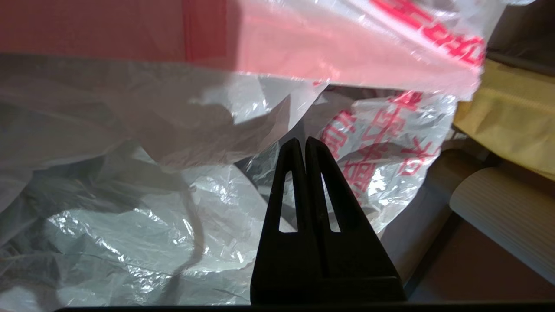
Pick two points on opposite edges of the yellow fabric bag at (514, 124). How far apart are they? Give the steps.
True size: about 17.1 cm
Edge pixels: (500, 156), (537, 74)
Apparent size = sqrt((537 - 500)^2 + (156 - 74)^2) = 90 px
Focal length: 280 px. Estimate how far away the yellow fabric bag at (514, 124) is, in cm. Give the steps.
Depth = focal length * true size / apparent size = 280 * 17.1 / 90 = 53.2 cm
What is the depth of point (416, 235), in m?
1.001
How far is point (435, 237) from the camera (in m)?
1.051
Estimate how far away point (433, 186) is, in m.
0.775
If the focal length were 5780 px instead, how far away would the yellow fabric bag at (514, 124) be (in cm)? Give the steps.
Depth = focal length * true size / apparent size = 5780 * 17.1 / 90 = 1098.2 cm
